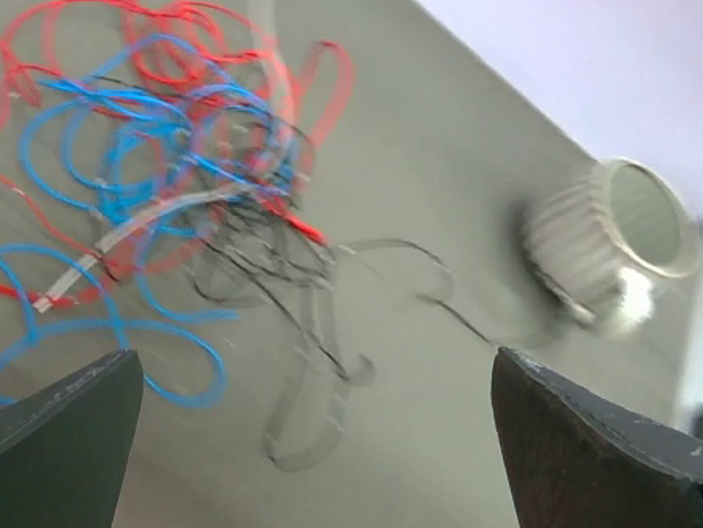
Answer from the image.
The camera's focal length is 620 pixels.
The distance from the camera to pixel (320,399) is 0.336 m.
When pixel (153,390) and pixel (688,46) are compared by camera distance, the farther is pixel (688,46).
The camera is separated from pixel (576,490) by 0.101 m.
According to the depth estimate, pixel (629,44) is 0.530 m from the camera.
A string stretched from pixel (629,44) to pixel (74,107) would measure 0.441 m.
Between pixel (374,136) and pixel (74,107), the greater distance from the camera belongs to pixel (374,136).
